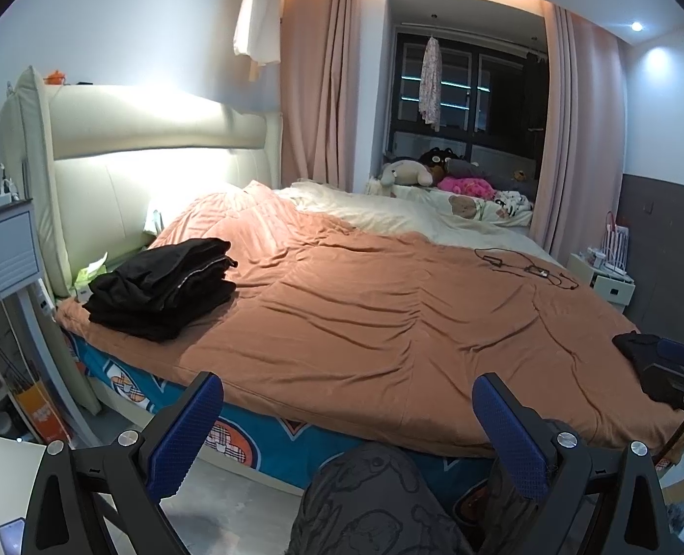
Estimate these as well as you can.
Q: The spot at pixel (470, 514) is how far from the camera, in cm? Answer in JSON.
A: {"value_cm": 40.6}
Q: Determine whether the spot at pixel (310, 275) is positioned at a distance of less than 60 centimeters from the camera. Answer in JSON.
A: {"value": false}
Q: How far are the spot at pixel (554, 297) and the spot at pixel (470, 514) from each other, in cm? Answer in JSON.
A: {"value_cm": 73.2}
